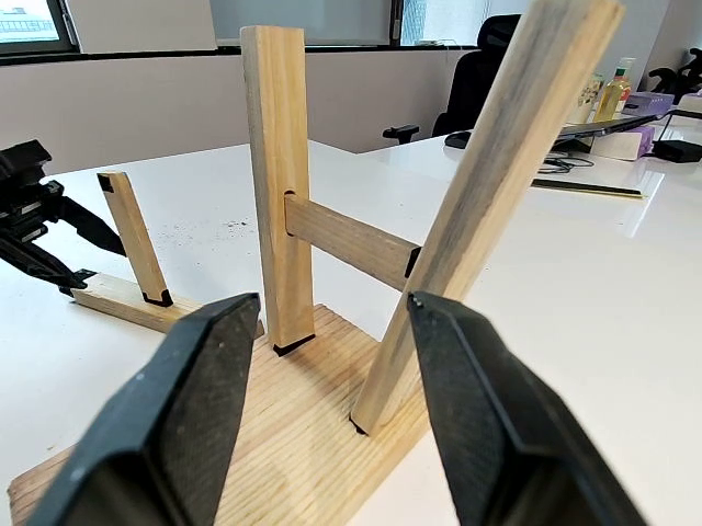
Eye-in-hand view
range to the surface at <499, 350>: 66 mm
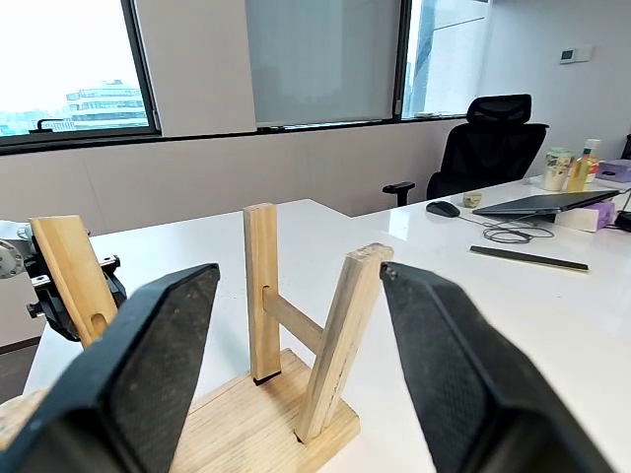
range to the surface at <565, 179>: 991 mm
